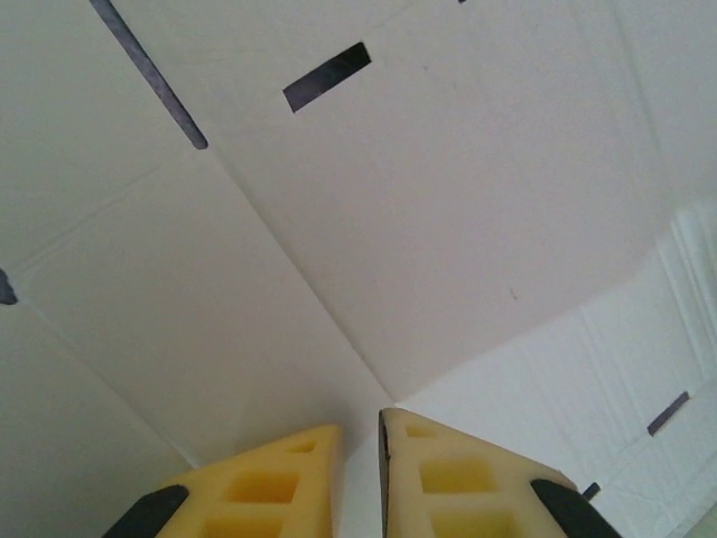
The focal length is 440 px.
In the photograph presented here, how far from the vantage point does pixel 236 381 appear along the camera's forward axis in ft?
0.28

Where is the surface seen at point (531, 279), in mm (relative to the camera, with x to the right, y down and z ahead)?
(50, 3, 122)

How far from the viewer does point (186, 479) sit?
0.07 m

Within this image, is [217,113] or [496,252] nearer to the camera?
[217,113]

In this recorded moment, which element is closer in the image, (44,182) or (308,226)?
(44,182)

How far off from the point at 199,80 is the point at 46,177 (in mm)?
31

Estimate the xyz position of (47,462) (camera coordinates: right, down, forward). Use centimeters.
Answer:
(-5.0, 3.1, 7.1)

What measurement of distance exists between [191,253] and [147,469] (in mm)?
39

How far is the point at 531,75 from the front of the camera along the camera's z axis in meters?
0.12

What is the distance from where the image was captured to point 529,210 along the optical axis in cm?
11.9

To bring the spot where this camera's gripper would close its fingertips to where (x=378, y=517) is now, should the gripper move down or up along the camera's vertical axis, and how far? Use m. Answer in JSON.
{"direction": "down", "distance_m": 0.024}

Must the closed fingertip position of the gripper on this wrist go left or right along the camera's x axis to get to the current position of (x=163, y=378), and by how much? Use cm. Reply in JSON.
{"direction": "left", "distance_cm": 3.6}

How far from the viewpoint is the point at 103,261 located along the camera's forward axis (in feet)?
0.24

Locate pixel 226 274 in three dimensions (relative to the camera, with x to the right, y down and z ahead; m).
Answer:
(-0.024, 0.001, 0.085)

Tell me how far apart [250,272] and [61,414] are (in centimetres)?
3.9

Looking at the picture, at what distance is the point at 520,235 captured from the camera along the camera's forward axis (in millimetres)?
118

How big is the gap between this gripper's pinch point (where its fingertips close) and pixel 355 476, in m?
0.01

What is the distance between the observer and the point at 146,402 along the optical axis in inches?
3.09

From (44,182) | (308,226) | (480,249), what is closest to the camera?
(44,182)

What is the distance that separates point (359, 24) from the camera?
94 millimetres

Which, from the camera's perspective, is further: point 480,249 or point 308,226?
point 480,249

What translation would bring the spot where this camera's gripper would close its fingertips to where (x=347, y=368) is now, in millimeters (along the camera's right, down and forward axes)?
(-2, -13, 5)

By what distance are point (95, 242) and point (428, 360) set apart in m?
0.08

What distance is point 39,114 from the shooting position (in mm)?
68

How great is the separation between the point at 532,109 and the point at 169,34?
89 millimetres

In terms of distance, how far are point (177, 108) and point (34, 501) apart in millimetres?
69

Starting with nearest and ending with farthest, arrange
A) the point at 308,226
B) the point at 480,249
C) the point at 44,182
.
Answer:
the point at 44,182 < the point at 308,226 < the point at 480,249
